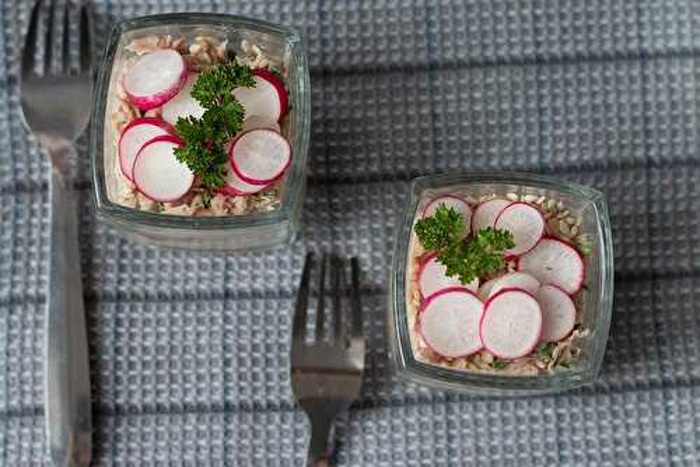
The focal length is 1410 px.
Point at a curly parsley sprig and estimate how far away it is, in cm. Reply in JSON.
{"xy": [213, 123], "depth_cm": 47.1}
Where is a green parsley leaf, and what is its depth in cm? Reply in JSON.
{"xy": [464, 249], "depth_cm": 47.5}
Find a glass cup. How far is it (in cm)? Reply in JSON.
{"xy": [207, 225], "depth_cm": 48.3}
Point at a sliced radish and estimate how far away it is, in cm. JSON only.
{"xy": [451, 322], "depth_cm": 48.0}
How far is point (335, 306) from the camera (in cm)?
52.8
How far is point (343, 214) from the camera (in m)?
0.545
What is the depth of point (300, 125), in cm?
49.7
